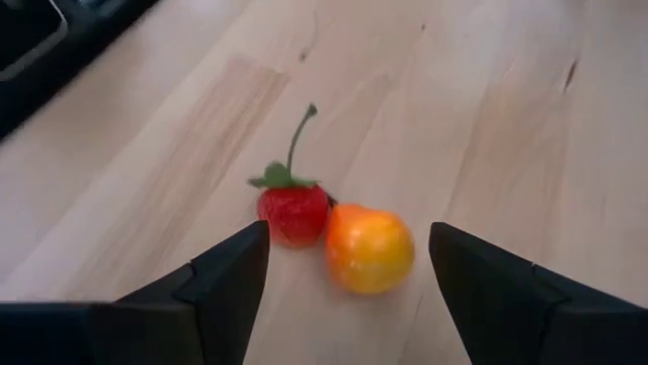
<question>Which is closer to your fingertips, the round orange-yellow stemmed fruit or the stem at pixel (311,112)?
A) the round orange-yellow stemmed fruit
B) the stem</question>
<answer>A) the round orange-yellow stemmed fruit</answer>
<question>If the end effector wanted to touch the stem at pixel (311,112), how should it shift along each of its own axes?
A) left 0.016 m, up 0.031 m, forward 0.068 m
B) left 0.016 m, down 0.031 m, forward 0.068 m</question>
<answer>A) left 0.016 m, up 0.031 m, forward 0.068 m</answer>
